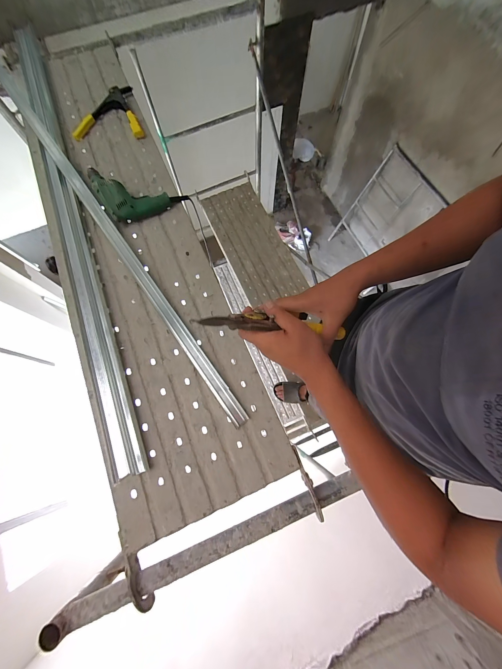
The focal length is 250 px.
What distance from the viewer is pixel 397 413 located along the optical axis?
14.29 inches

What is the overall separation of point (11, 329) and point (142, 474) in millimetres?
2124

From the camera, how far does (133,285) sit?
27.62 inches

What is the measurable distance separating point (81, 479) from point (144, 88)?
6.610ft

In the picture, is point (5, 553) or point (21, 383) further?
point (21, 383)

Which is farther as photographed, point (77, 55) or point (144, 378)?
point (77, 55)

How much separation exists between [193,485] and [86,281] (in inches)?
23.28

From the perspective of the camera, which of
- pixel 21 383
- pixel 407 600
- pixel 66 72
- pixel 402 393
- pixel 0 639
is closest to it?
pixel 402 393

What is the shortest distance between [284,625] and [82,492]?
1317 mm

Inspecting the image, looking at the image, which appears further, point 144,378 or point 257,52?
point 257,52

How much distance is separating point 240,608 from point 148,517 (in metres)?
0.534

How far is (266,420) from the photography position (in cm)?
58.4

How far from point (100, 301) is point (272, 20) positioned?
2.312 meters

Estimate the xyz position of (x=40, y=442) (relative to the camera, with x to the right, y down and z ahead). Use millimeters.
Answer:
(-1188, 608, 1432)

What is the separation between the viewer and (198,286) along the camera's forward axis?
0.703 metres

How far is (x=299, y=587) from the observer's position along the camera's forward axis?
0.748m

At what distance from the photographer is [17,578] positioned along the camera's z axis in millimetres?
1165

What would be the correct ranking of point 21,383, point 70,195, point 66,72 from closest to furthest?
point 70,195 → point 66,72 → point 21,383

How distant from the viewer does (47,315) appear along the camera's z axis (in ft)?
7.029

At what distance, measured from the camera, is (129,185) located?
2.659 ft

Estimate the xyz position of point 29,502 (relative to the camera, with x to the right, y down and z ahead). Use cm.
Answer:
(-109.1, 82.9, 125.2)

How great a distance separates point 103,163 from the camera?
82.3cm

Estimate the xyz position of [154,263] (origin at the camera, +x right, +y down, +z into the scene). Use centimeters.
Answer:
(-27.6, -20.3, 72.6)
